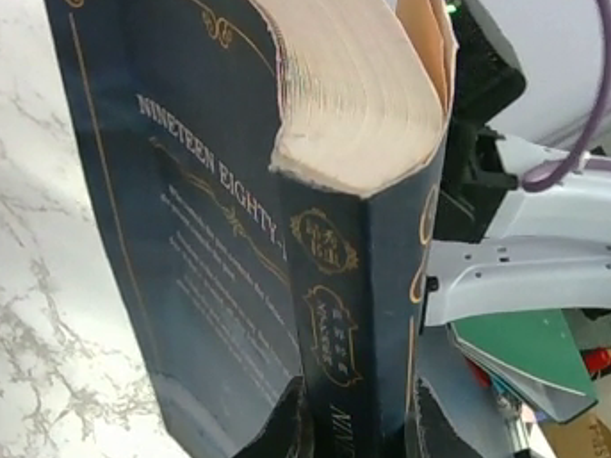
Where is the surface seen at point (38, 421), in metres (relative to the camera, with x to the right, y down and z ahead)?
(-0.152, 0.110, 0.405)

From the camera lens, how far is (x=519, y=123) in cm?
85.4

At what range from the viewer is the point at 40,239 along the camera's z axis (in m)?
0.476

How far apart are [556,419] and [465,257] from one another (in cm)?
56.1

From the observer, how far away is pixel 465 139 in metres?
0.433

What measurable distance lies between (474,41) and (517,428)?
0.731 m

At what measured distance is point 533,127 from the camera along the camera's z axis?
857 mm

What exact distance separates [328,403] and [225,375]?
0.335ft

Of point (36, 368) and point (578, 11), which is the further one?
point (578, 11)

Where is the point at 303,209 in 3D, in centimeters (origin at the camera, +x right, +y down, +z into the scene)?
(0.0, -0.2, 8.9)

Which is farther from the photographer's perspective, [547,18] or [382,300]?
[547,18]

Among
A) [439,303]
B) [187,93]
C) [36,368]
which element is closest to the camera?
[187,93]

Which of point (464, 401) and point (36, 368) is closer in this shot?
point (36, 368)

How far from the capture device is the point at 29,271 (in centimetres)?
45.5

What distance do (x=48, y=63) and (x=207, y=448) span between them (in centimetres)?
41.8

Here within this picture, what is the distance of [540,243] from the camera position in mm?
533

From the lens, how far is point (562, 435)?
2984 mm

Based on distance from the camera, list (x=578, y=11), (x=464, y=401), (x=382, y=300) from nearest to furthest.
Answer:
1. (x=382, y=300)
2. (x=578, y=11)
3. (x=464, y=401)

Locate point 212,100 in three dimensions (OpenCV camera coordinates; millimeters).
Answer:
(-18, -25, 143)

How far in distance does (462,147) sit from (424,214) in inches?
13.95

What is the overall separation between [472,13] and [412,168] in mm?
331

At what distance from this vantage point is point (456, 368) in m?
0.917

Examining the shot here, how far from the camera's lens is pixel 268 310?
16.5 cm
